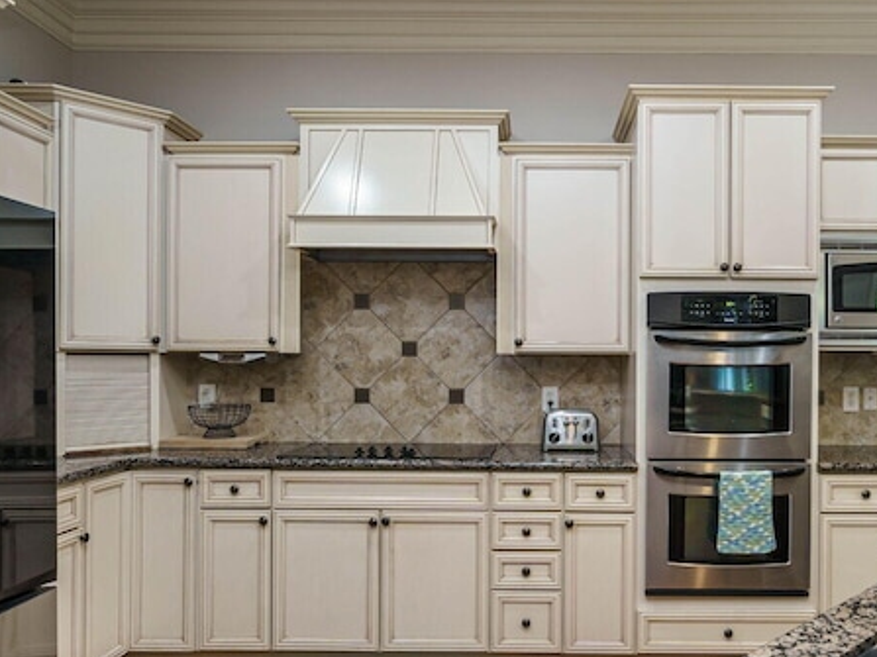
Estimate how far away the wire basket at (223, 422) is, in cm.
336.3
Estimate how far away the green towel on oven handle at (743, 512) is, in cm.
288.1
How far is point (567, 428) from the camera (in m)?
3.240
